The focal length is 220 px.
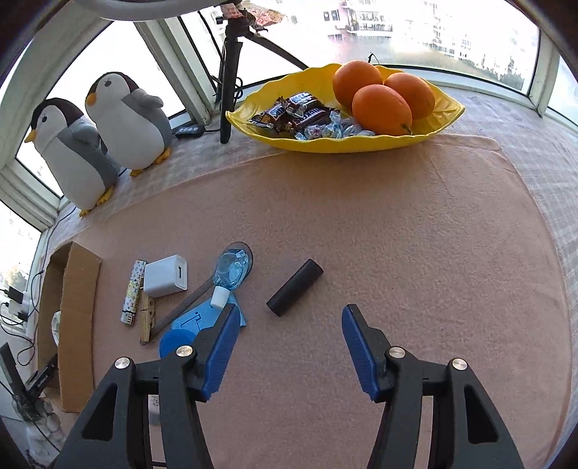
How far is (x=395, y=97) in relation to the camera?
181mm

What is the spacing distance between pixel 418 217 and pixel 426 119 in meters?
0.15

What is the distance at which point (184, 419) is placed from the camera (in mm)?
43

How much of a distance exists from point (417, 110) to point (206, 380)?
32.1cm

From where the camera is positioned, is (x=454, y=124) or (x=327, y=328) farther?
(x=454, y=124)

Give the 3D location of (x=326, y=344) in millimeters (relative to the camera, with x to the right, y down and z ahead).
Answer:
(28, 74, 163)

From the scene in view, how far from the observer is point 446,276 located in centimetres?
16.0

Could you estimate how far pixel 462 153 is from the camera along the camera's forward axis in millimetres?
206

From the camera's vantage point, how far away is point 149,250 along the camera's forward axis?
0.811 feet

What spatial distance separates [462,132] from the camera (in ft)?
0.73

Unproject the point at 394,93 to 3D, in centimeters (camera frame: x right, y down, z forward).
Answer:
(11.5, -17.3, 18.2)

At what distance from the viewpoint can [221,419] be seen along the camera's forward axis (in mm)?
150

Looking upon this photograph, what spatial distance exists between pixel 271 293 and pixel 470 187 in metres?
0.25

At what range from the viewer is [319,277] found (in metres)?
0.19

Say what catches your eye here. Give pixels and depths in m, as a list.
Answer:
- white charger cube (165, 276): 0.197 m
- blue card (196, 319): 0.189 m
- patterned lighter (133, 292): 0.216 m
- yellow bowl (361, 143): 0.179 m
- tripod (229, 71): 0.219 m
- black cylinder (294, 288): 0.174 m

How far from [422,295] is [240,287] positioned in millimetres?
160

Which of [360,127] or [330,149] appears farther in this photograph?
[360,127]

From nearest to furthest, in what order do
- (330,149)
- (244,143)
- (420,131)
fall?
(330,149) < (420,131) < (244,143)
